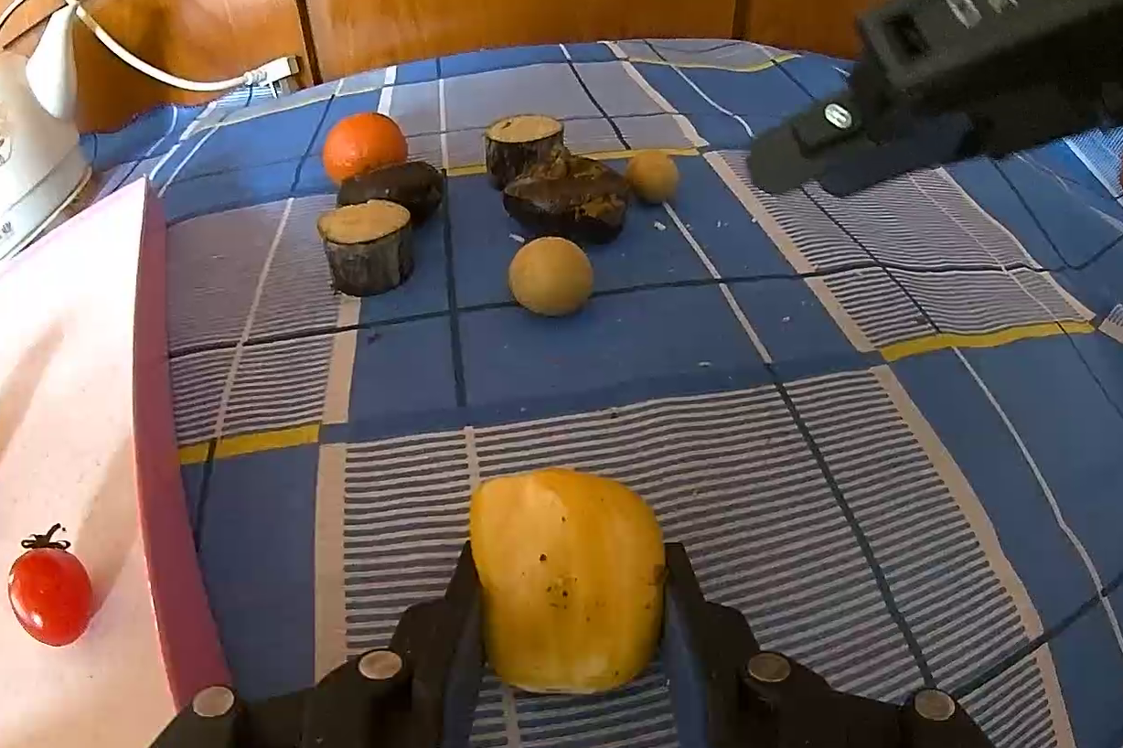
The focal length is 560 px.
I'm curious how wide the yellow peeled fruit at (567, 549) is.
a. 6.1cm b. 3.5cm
b

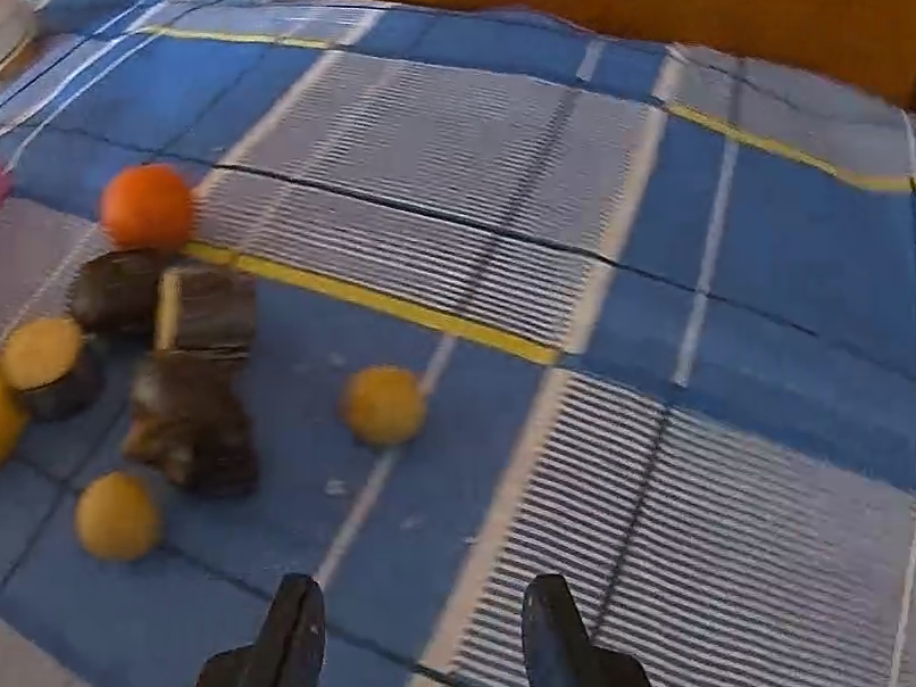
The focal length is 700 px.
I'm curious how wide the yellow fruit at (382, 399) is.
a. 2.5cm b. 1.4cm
a

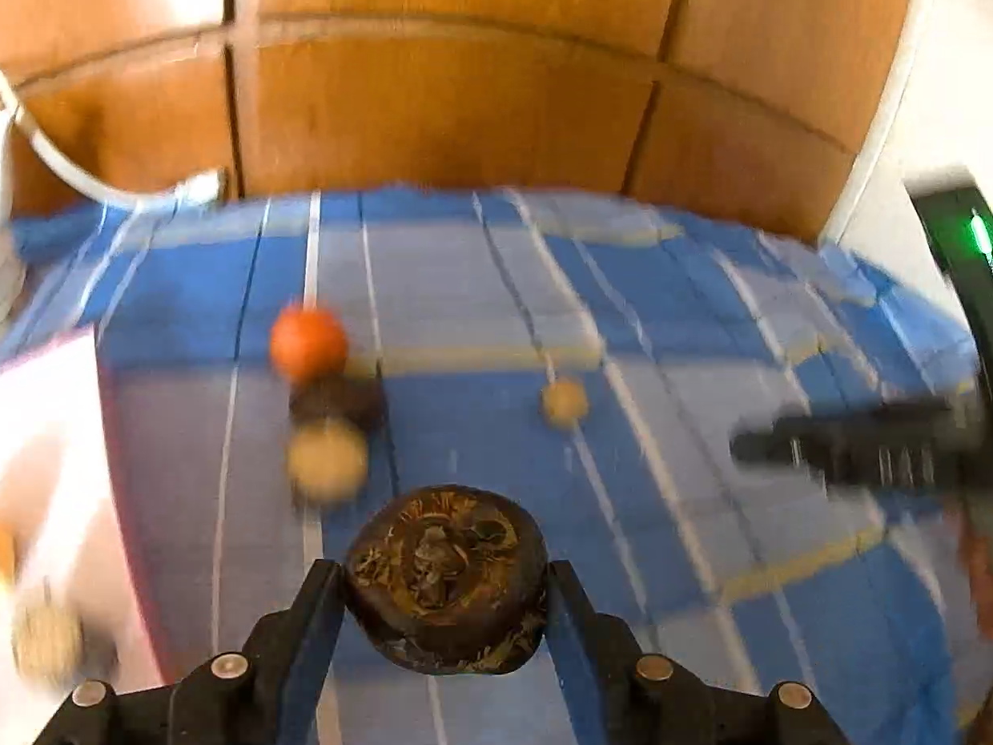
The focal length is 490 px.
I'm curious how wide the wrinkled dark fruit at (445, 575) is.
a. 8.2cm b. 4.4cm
b

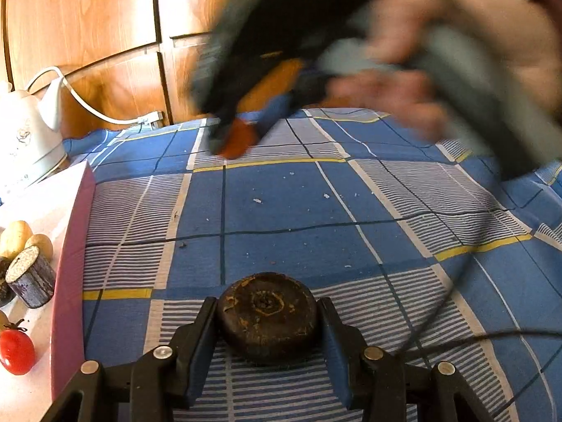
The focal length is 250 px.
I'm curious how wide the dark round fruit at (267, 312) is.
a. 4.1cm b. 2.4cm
a

